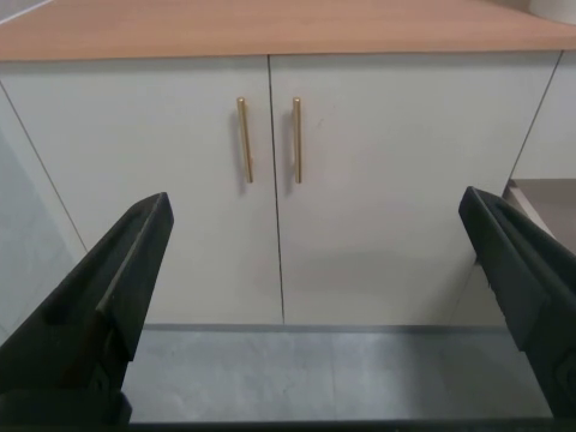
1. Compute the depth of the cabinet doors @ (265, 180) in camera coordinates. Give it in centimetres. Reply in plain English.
Measured from the camera, the cabinet doors @ (265, 180) is 67.0 cm away.
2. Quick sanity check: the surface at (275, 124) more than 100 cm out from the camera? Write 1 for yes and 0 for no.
0
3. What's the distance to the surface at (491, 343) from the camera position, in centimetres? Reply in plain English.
Along the camera's viewing axis, the surface at (491, 343) is 101.3 cm out.
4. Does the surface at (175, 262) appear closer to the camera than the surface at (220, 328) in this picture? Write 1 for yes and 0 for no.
1
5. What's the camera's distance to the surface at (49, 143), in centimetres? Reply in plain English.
From the lens, the surface at (49, 143) is about 62.9 cm away.
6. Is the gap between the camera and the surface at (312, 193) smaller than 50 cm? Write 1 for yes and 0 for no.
0
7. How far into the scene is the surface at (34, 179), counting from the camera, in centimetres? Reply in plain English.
Measured from the camera, the surface at (34, 179) is 67.5 cm away.
